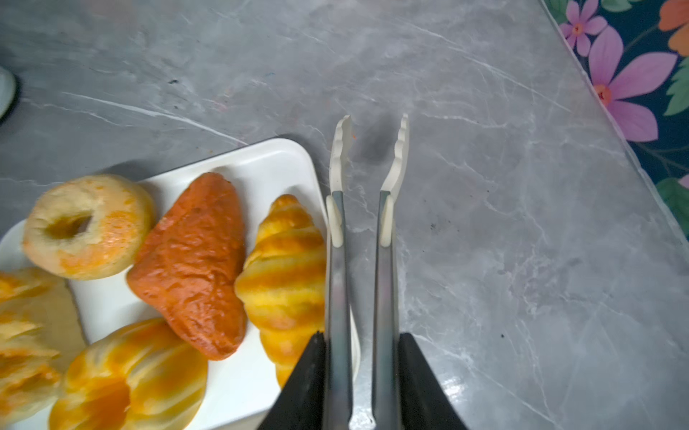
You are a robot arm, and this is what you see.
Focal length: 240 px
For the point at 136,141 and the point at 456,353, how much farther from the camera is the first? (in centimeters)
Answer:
About 6 cm.
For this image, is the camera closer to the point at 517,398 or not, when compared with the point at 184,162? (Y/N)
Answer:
Y.
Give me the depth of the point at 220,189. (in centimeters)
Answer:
About 21 cm.
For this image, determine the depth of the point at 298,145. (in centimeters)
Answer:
About 23 cm.
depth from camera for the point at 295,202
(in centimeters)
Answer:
About 22 cm.
